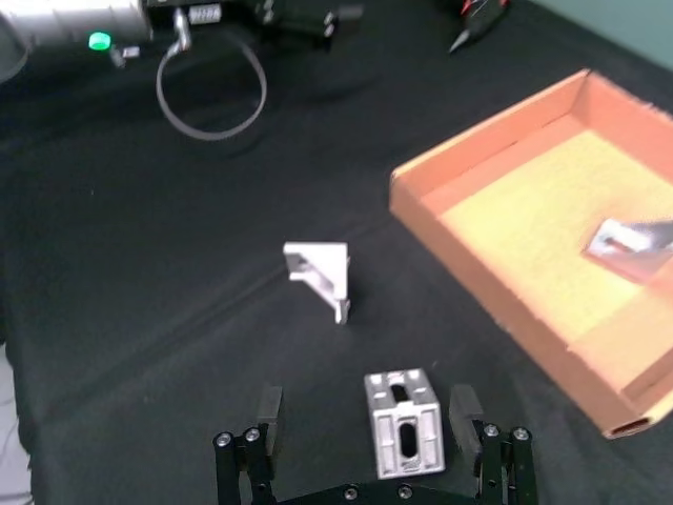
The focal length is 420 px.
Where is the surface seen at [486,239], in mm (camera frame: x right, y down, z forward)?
(108, -10, 297)

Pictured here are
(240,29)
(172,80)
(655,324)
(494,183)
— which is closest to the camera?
(655,324)

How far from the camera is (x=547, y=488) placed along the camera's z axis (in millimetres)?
213

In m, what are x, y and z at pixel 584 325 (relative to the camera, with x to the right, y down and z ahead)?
(0.157, 0.045, 0.259)

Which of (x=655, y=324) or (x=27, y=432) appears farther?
(x=655, y=324)

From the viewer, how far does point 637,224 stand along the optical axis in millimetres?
276

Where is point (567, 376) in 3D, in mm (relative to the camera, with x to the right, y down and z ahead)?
(129, 68, 229)

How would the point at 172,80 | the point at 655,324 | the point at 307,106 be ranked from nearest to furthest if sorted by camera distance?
the point at 655,324, the point at 307,106, the point at 172,80

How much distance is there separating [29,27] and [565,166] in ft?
1.292

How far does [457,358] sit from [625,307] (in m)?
0.116

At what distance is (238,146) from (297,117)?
0.203 feet

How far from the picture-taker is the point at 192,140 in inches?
14.46

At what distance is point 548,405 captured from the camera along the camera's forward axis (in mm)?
235

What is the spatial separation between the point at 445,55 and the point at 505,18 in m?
0.102

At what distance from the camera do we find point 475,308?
0.269 m

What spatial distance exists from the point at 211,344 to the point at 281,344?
0.145ft

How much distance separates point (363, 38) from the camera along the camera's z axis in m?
0.448

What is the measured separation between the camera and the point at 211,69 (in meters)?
0.422

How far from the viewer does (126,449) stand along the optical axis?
0.752 ft

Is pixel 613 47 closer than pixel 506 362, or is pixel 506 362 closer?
pixel 506 362

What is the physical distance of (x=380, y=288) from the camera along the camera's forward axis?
280mm

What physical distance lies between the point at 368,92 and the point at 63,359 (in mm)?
331

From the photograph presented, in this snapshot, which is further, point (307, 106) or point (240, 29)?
point (307, 106)
